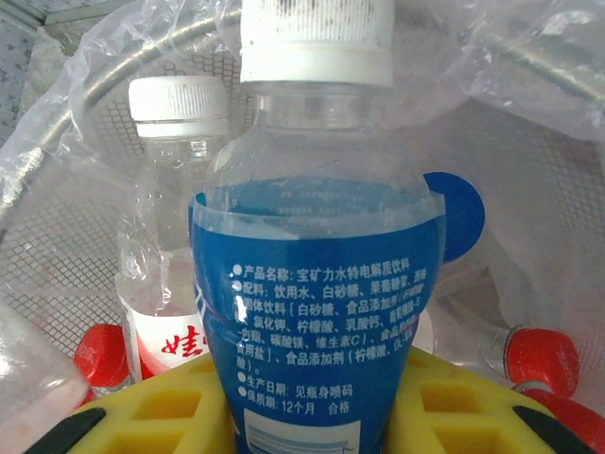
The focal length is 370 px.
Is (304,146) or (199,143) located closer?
(304,146)

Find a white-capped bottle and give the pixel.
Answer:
(180, 189)

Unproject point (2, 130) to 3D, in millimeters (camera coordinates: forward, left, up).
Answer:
(700, 578, 185)

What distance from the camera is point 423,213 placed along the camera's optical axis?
0.061 metres

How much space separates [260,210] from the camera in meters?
0.060

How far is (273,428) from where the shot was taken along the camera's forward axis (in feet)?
0.200

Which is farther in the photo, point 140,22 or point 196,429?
point 140,22

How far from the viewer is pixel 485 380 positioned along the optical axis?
0.235 ft

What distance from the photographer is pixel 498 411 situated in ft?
0.199

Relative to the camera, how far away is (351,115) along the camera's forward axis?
68mm

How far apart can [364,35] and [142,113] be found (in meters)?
0.081

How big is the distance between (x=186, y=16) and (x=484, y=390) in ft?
0.414

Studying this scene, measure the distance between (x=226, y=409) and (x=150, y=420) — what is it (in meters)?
0.013

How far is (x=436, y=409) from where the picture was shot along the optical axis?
0.234 ft

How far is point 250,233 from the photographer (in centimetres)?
5.6

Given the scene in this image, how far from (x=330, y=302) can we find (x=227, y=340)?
19mm

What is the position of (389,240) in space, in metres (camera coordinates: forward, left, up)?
(0.056, -0.013, -0.002)
